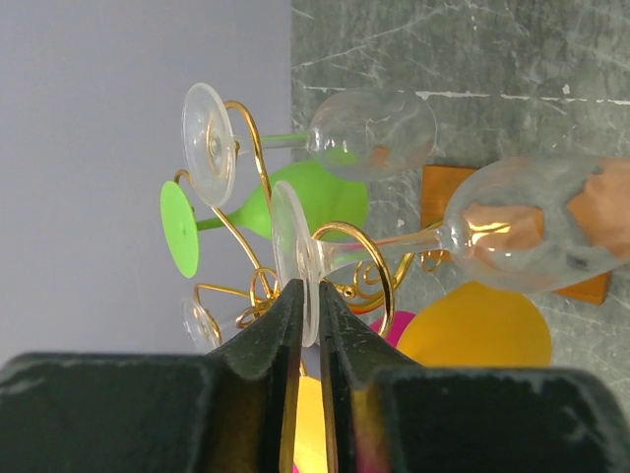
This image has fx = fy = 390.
Query: distance from camera to the spot at [492, 35] in metres? Reply in plain English.
Result: Measured from the camera, the spot at [492, 35] is 0.406 m away.
Query: distance from camera to the spot at [127, 436] in metres? Reply in plain English.
Result: Measured from the camera, the spot at [127, 436] is 0.030 m away.
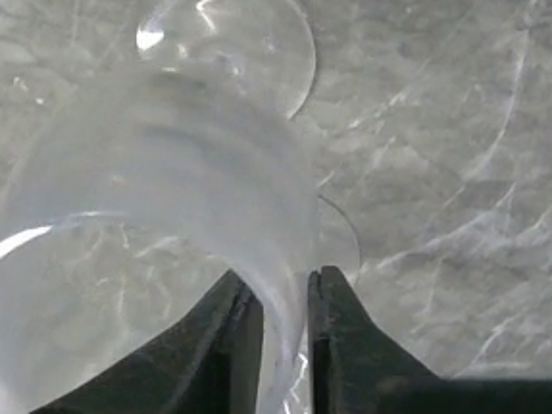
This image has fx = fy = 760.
Query: distance from camera to the spot at [418, 91] in metres? Reply in plain English.
Result: Measured from the camera, the spot at [418, 91] is 0.295 m away.
Query: distance from camera to the spot at [351, 251] in metres? Reply in plain English.
Result: Measured from the camera, the spot at [351, 251] is 0.325 m away.
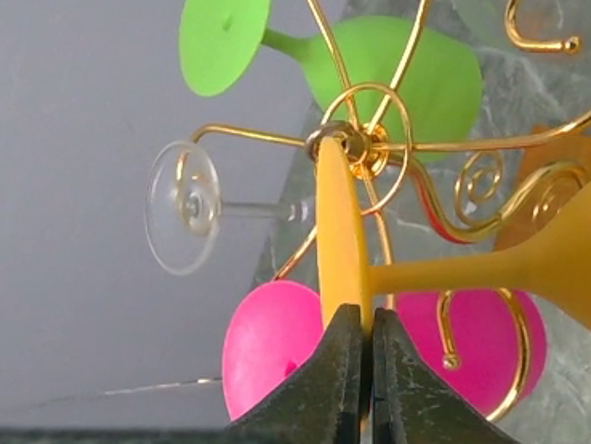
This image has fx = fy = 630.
Query: distance from camera to the spot at [295, 271] in metres? Reply in plain English.
Result: Measured from the camera, the spot at [295, 271] is 0.770 m away.
Query: distance from camera to the spot at [69, 77] in metres? Reply in plain English.
Result: Measured from the camera, the spot at [69, 77] is 0.608 m away.
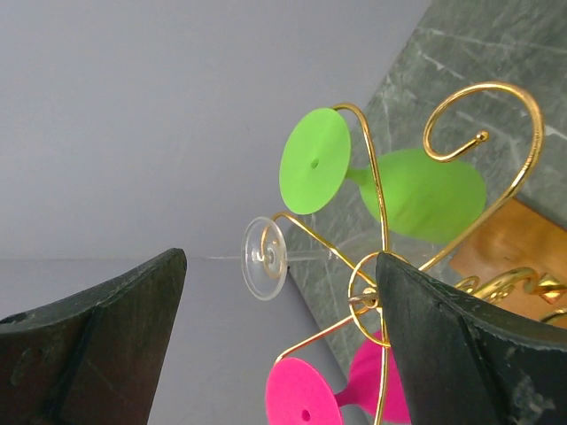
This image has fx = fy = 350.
Query: distance from camera to the spot at [144, 325] in metres? Reply in plain English.
Result: Measured from the camera, the spot at [144, 325] is 0.108 m away.
Query: distance from camera to the spot at [73, 411] in metres? Reply in plain English.
Result: Measured from the camera, the spot at [73, 411] is 0.074 m away.
